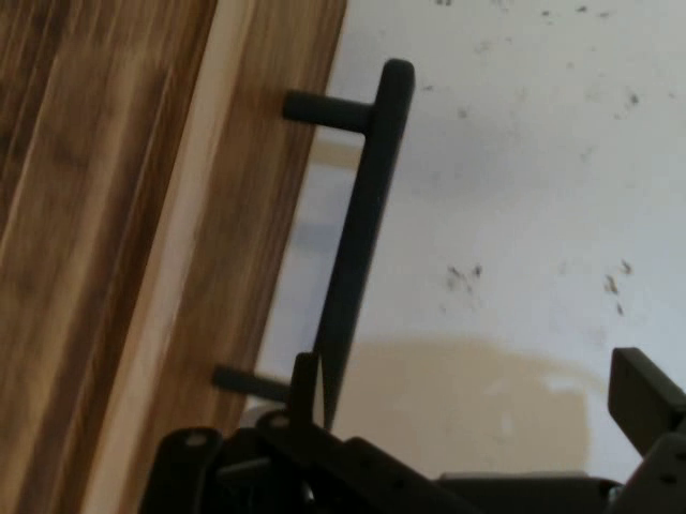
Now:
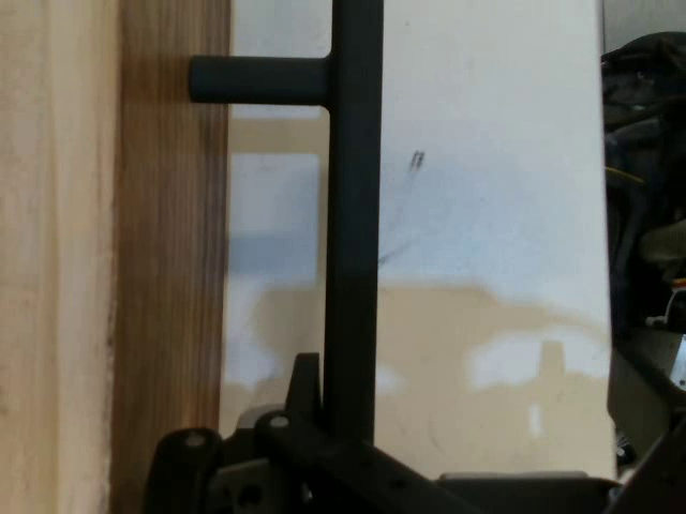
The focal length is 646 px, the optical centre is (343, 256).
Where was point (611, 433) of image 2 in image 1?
out of view
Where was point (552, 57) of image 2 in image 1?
out of view
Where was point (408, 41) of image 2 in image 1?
out of view
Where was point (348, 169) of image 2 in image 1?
moved
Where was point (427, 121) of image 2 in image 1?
out of view
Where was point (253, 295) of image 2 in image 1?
out of view
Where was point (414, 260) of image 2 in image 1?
out of view
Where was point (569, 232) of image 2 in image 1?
out of view
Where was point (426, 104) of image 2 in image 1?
out of view
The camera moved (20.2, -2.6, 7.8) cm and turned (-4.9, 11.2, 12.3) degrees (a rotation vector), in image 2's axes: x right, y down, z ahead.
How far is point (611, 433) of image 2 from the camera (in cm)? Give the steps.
Same point in image 1: out of view, so can't triangulate
Depth by eye ≈ 24.5 cm
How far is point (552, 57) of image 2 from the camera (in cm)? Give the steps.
Same point in image 1: out of view, so can't triangulate
Depth by eye ≈ 25.0 cm
